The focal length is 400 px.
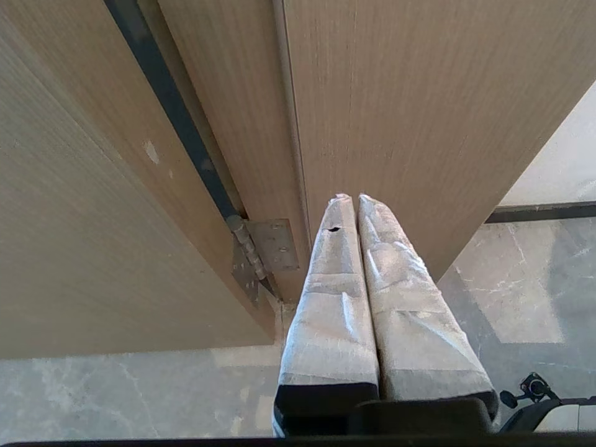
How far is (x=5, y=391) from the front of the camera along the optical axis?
2.242 ft

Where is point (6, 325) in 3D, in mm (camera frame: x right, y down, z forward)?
(-335, 117, 478)

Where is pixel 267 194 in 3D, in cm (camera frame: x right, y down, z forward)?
(-2.7, -2.6, 37.0)

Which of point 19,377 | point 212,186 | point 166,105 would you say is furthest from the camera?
point 19,377

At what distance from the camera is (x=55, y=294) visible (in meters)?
0.38

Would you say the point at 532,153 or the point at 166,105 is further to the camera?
the point at 532,153

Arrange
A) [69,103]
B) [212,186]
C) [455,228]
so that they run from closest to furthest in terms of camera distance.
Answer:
[69,103]
[212,186]
[455,228]

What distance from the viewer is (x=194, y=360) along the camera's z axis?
0.68 m

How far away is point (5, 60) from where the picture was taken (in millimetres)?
143

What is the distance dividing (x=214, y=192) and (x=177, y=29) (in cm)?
15.5

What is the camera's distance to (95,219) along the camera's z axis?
25.0 cm

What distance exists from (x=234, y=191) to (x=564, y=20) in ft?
0.88

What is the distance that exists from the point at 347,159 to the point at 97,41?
173 millimetres

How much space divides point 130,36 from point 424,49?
0.15 metres

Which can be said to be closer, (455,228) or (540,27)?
(540,27)

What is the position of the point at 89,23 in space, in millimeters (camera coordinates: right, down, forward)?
(-86, -83, 171)

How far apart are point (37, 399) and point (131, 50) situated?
68.9 cm

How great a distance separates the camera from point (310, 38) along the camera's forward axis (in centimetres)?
20.3

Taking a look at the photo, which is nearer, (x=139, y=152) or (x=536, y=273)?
(x=139, y=152)

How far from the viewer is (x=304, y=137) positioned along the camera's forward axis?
272 mm

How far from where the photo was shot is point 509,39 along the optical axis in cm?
20.4

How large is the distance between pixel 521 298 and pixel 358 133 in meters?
0.58

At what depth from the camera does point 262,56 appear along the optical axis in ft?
0.75
